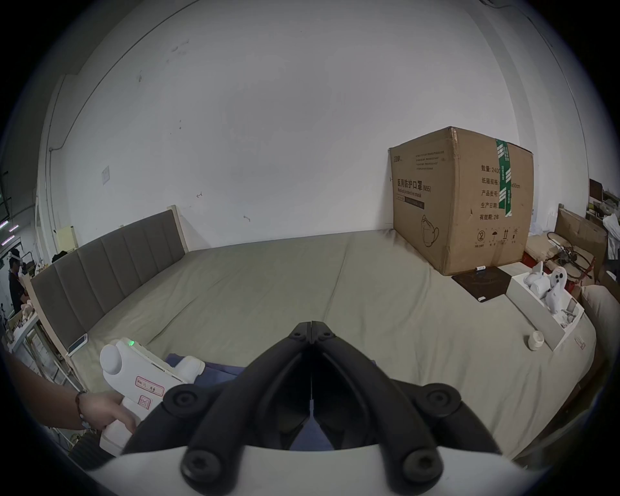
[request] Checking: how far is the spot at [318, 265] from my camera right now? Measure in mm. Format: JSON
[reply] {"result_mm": 741}
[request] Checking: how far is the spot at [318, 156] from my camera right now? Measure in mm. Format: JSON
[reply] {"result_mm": 976}
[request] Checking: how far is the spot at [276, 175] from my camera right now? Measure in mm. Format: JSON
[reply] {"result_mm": 1030}
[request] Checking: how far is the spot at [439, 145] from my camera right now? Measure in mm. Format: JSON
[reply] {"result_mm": 447}
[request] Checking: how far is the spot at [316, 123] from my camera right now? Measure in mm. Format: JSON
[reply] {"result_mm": 900}
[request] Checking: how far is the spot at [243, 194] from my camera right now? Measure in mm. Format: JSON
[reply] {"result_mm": 1083}
